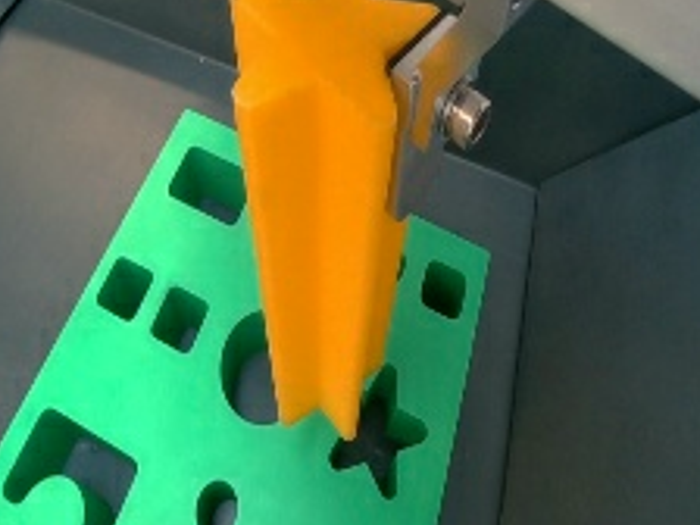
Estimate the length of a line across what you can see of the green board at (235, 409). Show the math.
Real size: about 22.8 cm
Endpoints: (68, 326), (440, 512)
Size in the image = sqrt((440 - 68)^2 + (512 - 326)^2) = 416 px
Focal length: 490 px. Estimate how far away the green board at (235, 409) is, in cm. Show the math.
Depth = focal length * real size / size in the image = 490 * 22.8 / 416 = 26.9 cm
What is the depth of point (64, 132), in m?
0.40
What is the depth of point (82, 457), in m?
0.30
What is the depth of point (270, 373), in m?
0.33
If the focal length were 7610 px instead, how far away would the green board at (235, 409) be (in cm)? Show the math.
Depth = focal length * real size / size in the image = 7610 * 22.8 / 416 = 417.1 cm
